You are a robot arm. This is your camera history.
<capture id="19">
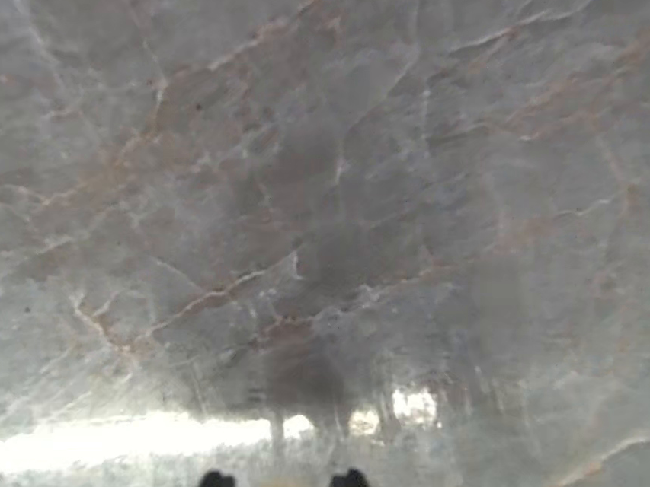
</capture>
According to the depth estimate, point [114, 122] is 103 mm from the camera.
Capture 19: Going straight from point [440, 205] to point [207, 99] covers 54 mm.
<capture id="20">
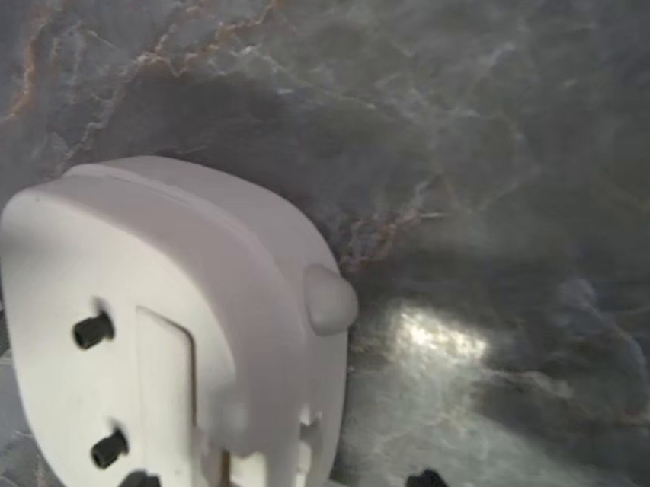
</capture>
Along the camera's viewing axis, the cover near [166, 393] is 104 mm out.
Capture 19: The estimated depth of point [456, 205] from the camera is 115 mm.
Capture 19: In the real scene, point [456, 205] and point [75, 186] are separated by 83 mm, point to point.
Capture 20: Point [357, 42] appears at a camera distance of 103 mm.
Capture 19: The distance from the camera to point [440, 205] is 115 mm.
